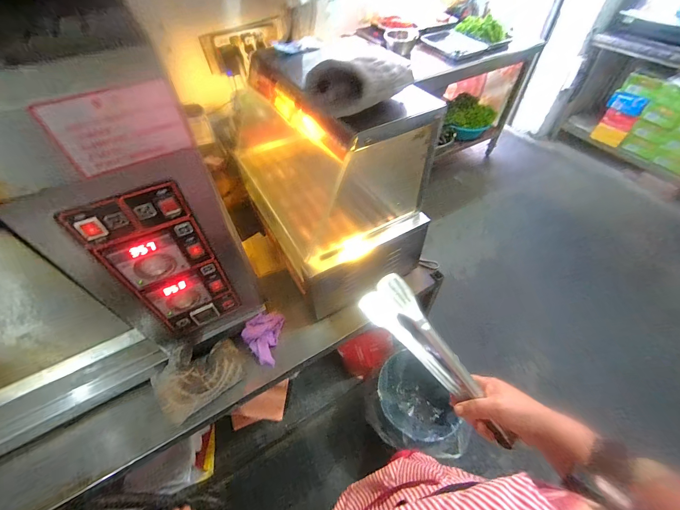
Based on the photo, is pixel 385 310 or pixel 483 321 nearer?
pixel 385 310

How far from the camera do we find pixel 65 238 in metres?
0.408

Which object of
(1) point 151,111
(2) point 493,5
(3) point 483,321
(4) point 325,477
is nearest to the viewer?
(1) point 151,111

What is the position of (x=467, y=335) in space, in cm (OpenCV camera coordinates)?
(70.9, 44.8, 163.6)

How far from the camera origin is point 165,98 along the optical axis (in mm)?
340

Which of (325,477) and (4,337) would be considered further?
(325,477)

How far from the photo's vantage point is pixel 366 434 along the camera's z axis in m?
1.226

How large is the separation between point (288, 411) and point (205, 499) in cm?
37.0

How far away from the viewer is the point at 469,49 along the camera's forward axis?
1.707 metres

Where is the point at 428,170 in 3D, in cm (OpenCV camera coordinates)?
(19.7, -18.9, 66.0)

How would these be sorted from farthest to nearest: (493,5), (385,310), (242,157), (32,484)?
1. (493,5)
2. (242,157)
3. (32,484)
4. (385,310)

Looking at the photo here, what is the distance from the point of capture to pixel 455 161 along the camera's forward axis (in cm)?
225.9

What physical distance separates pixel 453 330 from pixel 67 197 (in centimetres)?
169.5

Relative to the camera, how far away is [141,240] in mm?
460

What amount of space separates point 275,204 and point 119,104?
0.515 m

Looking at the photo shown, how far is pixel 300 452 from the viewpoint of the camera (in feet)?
3.904

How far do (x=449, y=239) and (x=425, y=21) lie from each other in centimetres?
149.6

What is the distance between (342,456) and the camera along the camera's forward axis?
120.6 centimetres

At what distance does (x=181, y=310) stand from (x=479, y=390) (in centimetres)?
56.0

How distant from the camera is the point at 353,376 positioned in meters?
1.215

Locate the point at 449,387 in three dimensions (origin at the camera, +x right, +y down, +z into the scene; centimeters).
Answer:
(16.3, 19.7, 43.8)

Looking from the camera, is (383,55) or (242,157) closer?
(242,157)

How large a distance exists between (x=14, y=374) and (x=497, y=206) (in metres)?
2.465
